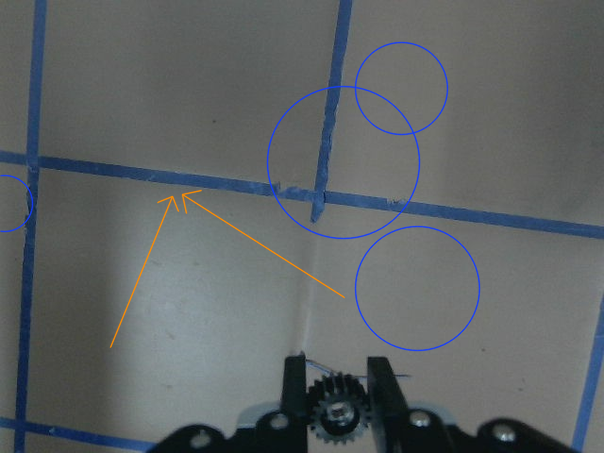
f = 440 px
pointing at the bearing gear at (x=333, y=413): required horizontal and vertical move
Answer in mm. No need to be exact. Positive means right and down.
(-2, +6)

